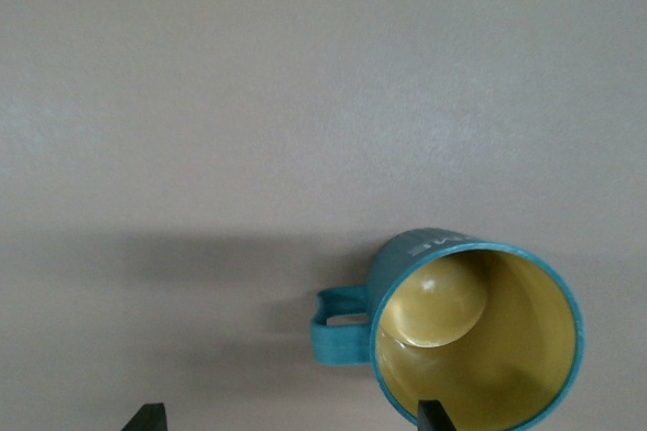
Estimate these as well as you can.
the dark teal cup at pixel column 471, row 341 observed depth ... 246 mm.
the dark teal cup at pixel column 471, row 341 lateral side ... Right.
